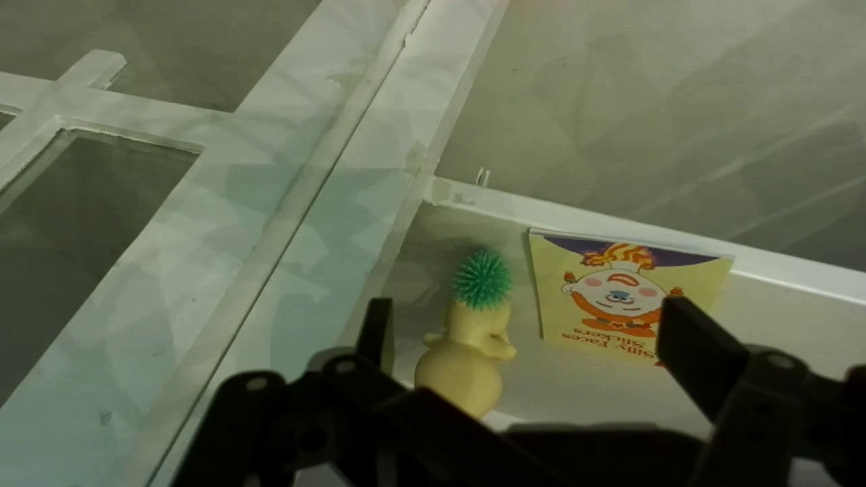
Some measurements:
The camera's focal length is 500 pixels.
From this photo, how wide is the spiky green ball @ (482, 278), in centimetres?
My estimate is 3.4 centimetres.
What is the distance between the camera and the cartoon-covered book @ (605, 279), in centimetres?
About 30.2 centimetres.
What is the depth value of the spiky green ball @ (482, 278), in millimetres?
Its depth is about 309 millimetres.
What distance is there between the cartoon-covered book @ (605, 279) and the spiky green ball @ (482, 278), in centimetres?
It comes to 7.5 centimetres.
